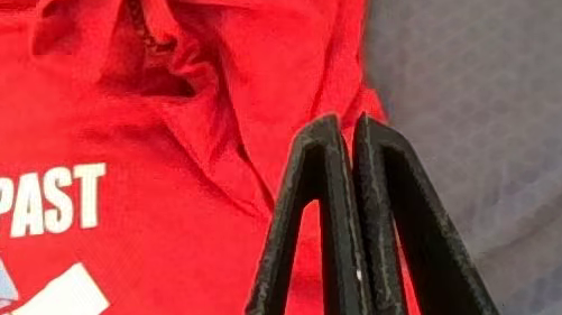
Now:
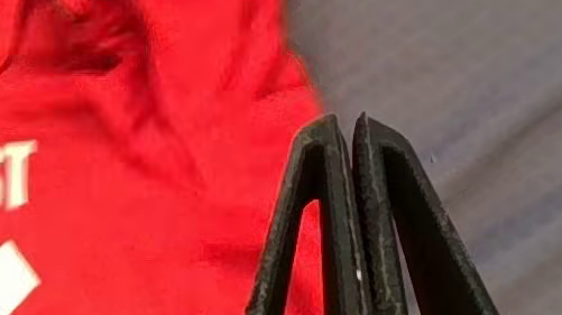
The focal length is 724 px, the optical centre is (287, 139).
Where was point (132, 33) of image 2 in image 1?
[210, 61]
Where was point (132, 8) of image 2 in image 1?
[212, 37]
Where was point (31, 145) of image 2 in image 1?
[102, 167]
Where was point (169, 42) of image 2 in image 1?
[251, 72]
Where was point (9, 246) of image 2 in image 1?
[79, 266]
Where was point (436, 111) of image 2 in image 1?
[510, 150]
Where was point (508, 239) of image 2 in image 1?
out of view
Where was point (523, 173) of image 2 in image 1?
out of view
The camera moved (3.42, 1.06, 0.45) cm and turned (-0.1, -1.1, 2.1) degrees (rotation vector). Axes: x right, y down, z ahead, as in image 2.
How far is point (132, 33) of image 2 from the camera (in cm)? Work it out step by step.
In image 1: (210, 61)
Lens distortion: small
With the camera's turn undone = (210, 61) rotated by (0.1, 1.1, -2.1) degrees = (221, 62)
Shift in x = 221 − 132 = 89 px
Pixels from centre = 221 − 287 = -66 px
Depth = (focal length × move right − pixels from centre × move ahead) ÷ shift = (724 × 3.42 − (-66) × 0.45) ÷ 89 = (2476.08 − (-29.7)) ÷ 89 = 2505.78 ÷ 89 = 28.2 cm
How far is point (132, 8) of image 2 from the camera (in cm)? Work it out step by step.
In image 1: (212, 37)
Lens distortion: small
With the camera's turn undone = (212, 37) rotated by (0.1, 1.1, -2.1) degrees = (222, 38)
Shift in x = 222 − 132 = 90 px
Pixels from centre = 222 − 287 = -65 px
Depth = (focal length × move right − pixels from centre × move ahead) ÷ shift = (724 × 3.42 − (-65) × 0.45) ÷ 90 = (2476.08 − (-29.25)) ÷ 90 = 2505.33 ÷ 90 = 27.8 cm
